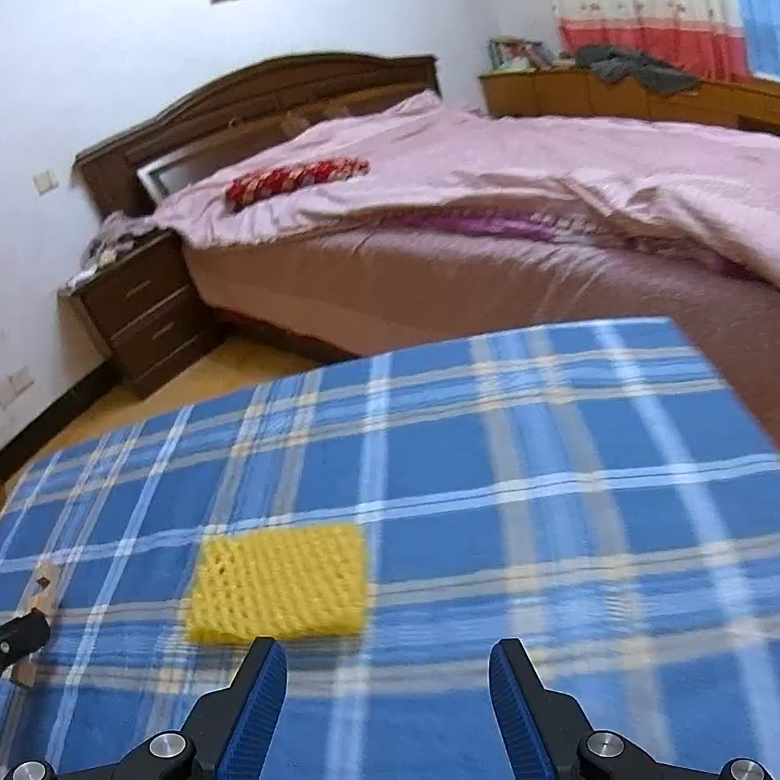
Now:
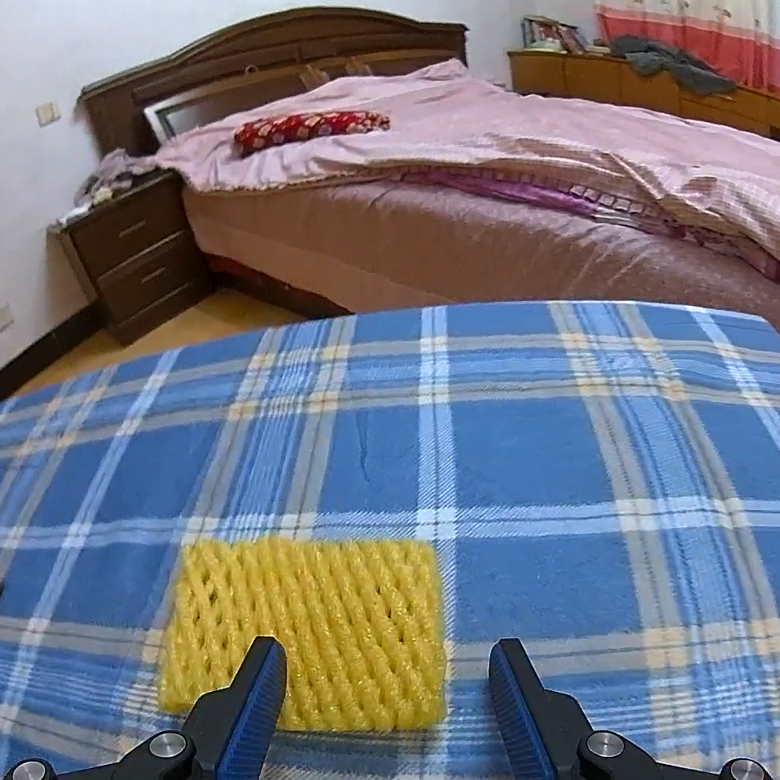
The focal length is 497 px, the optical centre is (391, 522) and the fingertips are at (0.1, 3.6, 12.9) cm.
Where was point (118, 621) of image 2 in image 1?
[158, 596]
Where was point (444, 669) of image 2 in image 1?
[368, 601]
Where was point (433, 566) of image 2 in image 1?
[365, 539]
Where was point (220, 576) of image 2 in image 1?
[227, 558]
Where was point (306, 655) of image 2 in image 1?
[278, 594]
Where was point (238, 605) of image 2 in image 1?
[238, 573]
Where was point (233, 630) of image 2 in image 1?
[234, 587]
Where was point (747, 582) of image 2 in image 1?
[603, 529]
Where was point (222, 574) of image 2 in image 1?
[228, 557]
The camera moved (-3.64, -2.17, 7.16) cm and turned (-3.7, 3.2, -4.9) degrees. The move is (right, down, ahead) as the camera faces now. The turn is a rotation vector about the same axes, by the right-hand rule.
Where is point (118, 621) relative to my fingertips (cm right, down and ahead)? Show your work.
In image 1: (158, 596)
Lens distortion: noticeable, but triangulation still works here
Without the rotation = (158, 596) rotated by (3.7, -3.2, 4.9) degrees = (121, 543)
Disparity in y = 543 − 621 = -78 px
Pixels from centre = 543 − 522 = 21 px
Depth = (focal length × move down − pixels from centre × move ahead) ÷ disparity = (497 × (-2.17) − 21 × 7.16) ÷ (-78) = (-1078.49 − 150.36) ÷ (-78) = -1228.85 ÷ (-78) = 15.8 cm
Right of the camera ≈ -9.9 cm
Down from the camera ≈ 3.6 cm
Offset = (right, down, depth) − fingertips = (-9.9, 3.6, 15.8) − (0.1, 3.6, 12.9) = (-10.0, 0.0, 2.9) cm
Would closing now pinch that exact spot? no
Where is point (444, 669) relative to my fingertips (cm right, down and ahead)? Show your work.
In image 1: (368, 601)
Lens distortion: small
Without the rotation = (368, 601) rotated by (3.7, -3.2, 4.9) degrees = (335, 565)
Disparity in x = 335 − 444 = -109 px
Pixels from centre = 335 − 391 = -56 px
Depth = (focal length × move right − pixels from centre × move ahead) ÷ disparity = (497 × (-3.64) − (-56) × 7.16) ÷ (-109) = (-1809.08 − (-400.96)) ÷ (-109) = -1408.12 ÷ (-109) = 12.9 cm
Right of the camera ≈ 1.4 cm
Down from the camera ≈ 4.0 cm
Offset = (right, down, depth) − fingertips = (1.4, 4.0, 12.9) − (0.1, 3.6, 12.9) = (1.3, 0.4, 0.0) cm
Would closing now pinch that exact spot? yes
